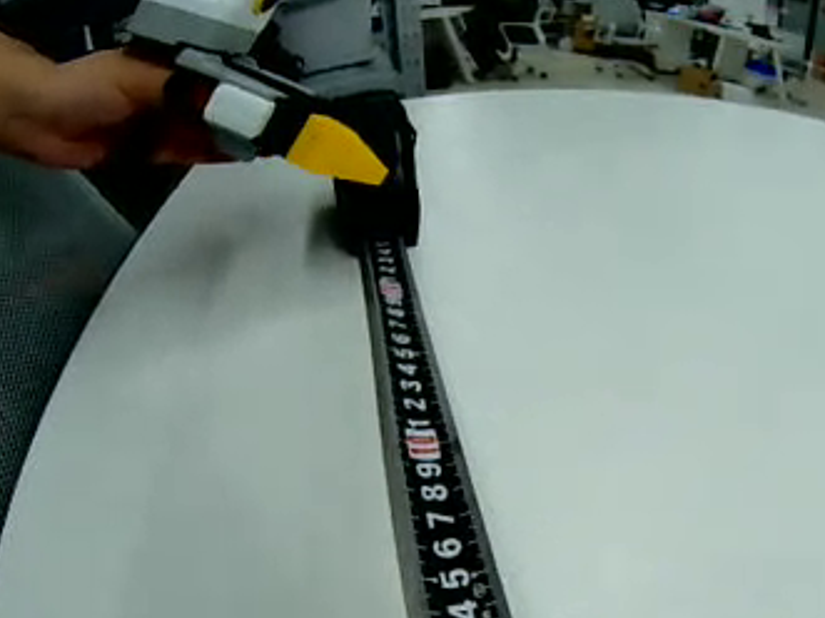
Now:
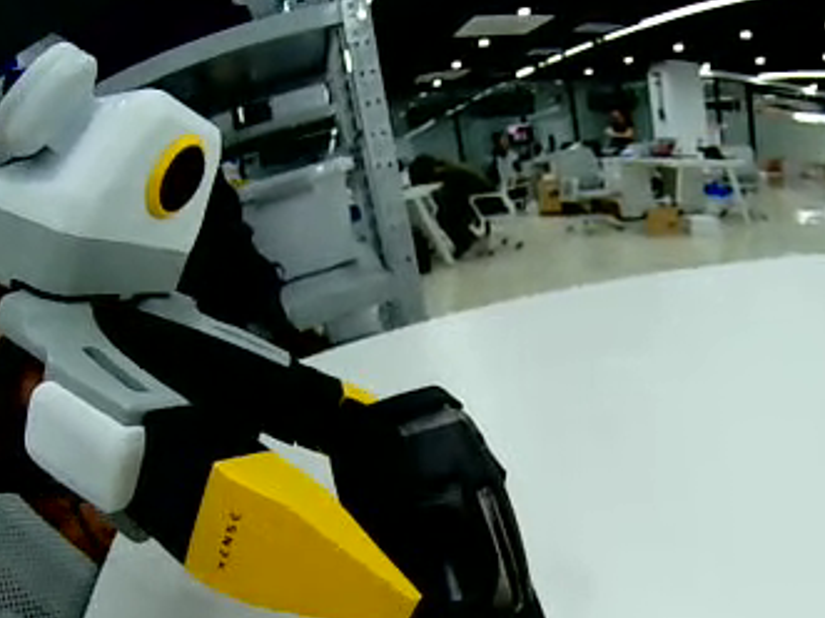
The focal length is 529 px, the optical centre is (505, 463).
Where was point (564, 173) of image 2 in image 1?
[604, 16]
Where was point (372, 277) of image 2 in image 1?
[382, 75]
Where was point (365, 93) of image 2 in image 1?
out of view
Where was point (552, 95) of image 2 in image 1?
out of view
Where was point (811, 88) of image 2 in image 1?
out of view
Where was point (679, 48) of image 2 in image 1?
out of view
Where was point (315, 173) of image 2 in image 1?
out of view
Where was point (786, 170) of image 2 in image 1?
out of view
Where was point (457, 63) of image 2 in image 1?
out of view
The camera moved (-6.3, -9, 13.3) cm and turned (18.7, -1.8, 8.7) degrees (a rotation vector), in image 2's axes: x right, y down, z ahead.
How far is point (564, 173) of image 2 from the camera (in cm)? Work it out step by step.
Match in image 1: (604, 16)
Lens distortion: too large to triangulate
Estimated depth ≈ 449.5 cm
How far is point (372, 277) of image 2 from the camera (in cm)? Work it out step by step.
Match in image 1: (382, 75)
Lens distortion: too large to triangulate
Estimated depth ≈ 100.9 cm
